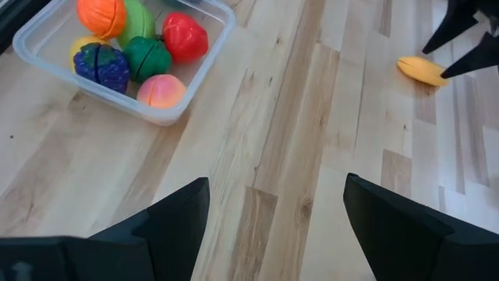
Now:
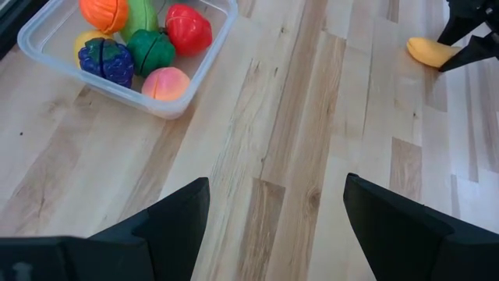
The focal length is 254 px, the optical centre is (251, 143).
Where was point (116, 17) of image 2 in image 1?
[114, 23]
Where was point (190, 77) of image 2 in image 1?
[186, 85]
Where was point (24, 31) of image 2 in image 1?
[21, 34]
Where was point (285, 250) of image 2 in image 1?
[276, 260]
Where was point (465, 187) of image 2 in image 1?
[453, 198]
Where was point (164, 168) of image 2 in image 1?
[157, 175]
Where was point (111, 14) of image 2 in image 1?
[108, 20]
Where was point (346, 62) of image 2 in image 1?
[339, 73]
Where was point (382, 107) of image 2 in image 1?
[373, 119]
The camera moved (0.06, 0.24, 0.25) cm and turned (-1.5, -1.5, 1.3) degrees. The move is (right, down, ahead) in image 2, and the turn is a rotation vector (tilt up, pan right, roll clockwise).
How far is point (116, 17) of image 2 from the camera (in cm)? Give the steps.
Same point in image 1: (114, 23)
Lens distortion: small
Corrected for the turn = (114, 23) rotated by (1.5, 1.5, -1.3) degrees = (118, 20)
Disparity in y = 20 - 17 = 3 px, too small to triangulate
Depth ≈ 26.5 cm
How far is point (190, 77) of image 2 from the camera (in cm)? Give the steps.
Same point in image 1: (186, 85)
Lens distortion: small
Corrected for the turn = (186, 85) rotated by (1.5, 1.5, -1.3) degrees = (191, 80)
Disparity in y = 80 - 77 = 3 px, too small to triangulate
Depth ≈ 32.2 cm
